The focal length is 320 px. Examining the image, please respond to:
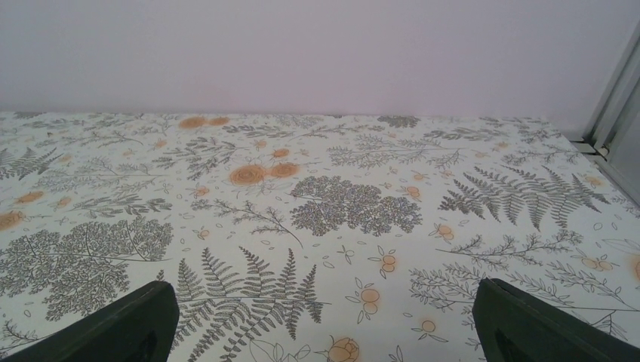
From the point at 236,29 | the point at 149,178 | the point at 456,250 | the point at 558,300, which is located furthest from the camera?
the point at 236,29

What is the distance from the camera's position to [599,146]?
0.413m

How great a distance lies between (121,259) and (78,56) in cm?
39.0

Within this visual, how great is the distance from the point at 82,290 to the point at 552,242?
37.3 cm

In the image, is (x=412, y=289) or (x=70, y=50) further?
(x=70, y=50)

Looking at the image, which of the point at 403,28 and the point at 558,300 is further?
the point at 403,28

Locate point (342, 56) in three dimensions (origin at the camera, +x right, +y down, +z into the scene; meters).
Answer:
(0.028, -0.169, 0.431)

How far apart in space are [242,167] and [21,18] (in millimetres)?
408

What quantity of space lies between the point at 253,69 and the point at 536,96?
38.6 cm

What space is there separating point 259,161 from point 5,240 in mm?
246

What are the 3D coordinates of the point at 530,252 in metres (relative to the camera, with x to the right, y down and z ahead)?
(0.166, 0.054, 0.255)

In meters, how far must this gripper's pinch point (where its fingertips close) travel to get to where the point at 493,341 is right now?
0.047

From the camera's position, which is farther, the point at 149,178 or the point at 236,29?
the point at 236,29

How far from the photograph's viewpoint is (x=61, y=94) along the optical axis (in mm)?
532

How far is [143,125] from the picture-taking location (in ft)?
1.581

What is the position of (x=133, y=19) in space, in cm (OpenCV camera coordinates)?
(-25.6, -22.4, 43.7)

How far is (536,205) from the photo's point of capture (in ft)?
0.983

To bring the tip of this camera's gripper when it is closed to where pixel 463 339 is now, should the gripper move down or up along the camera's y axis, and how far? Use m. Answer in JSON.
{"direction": "down", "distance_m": 0.064}

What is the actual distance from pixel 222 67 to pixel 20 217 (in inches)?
11.56

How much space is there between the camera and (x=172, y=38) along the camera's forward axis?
44.7 cm

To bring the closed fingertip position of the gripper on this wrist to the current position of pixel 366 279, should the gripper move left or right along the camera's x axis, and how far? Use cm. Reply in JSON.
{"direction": "right", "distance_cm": 3.2}

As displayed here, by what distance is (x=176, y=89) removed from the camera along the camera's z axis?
0.496 meters

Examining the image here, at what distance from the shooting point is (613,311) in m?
0.213

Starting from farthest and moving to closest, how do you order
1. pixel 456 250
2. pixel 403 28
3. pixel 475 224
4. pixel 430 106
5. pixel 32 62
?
1. pixel 32 62
2. pixel 430 106
3. pixel 403 28
4. pixel 475 224
5. pixel 456 250

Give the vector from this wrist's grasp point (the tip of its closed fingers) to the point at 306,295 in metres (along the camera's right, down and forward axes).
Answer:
(-0.012, 0.047, 0.138)

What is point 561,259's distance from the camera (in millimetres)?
247

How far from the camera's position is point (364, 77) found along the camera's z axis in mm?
443
